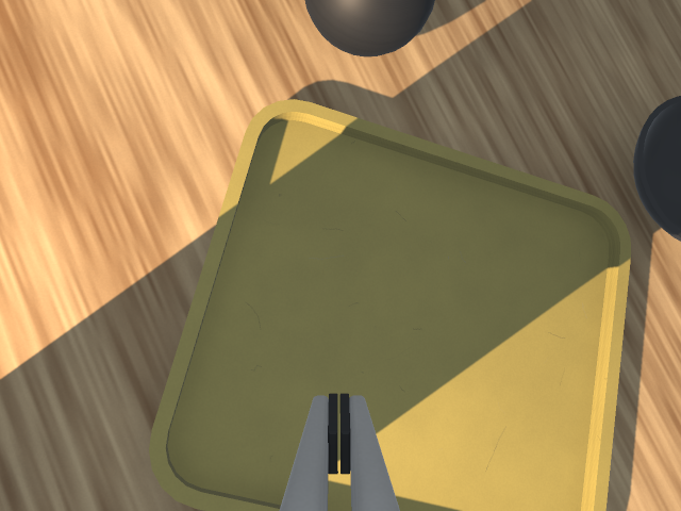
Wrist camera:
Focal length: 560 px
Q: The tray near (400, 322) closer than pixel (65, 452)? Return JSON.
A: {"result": false}
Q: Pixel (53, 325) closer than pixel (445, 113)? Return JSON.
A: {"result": true}
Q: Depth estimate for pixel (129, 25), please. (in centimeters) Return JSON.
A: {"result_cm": 25.0}
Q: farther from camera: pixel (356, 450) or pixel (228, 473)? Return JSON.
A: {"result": "pixel (228, 473)"}
